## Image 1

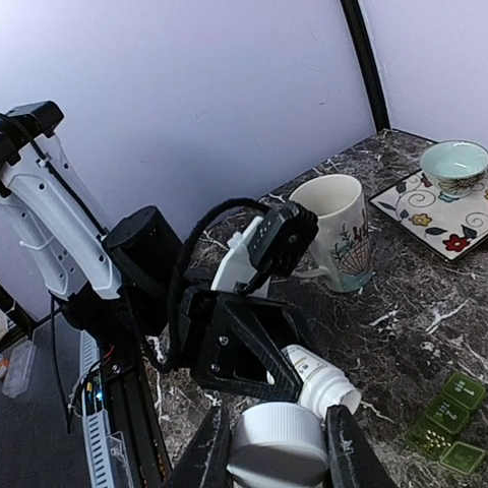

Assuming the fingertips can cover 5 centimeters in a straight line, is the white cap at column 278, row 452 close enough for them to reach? yes
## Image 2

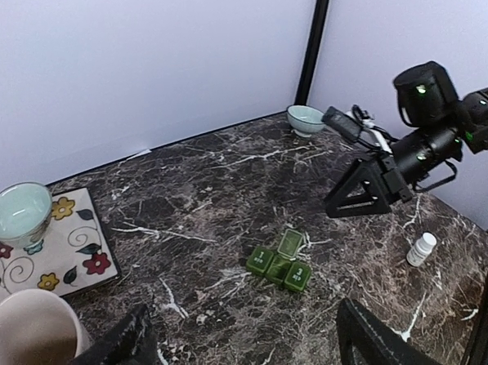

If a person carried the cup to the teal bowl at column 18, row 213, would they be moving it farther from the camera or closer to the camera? farther
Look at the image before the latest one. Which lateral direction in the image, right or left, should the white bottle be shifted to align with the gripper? left
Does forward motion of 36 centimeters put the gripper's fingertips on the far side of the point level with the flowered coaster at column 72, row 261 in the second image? yes
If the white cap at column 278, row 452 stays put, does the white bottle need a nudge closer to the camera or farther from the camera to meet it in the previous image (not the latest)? closer
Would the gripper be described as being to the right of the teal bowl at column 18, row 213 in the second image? yes
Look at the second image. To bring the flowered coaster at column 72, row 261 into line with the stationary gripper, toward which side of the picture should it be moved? right
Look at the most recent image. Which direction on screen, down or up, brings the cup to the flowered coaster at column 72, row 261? up
